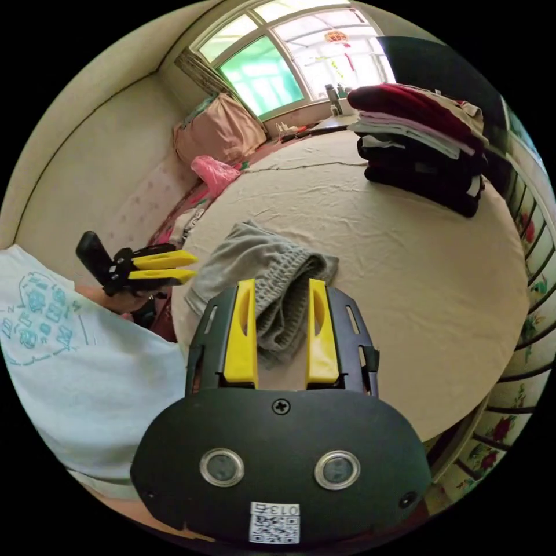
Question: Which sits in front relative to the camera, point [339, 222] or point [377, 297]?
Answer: Point [377, 297] is closer.

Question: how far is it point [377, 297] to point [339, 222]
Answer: Just about 0.224 metres.

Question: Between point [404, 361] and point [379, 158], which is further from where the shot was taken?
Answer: Point [379, 158] lies farther out.

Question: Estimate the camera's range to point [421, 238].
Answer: I'd estimate 0.269 metres.

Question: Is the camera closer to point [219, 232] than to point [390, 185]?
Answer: No

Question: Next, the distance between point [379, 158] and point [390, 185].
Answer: Around 0.091 metres.

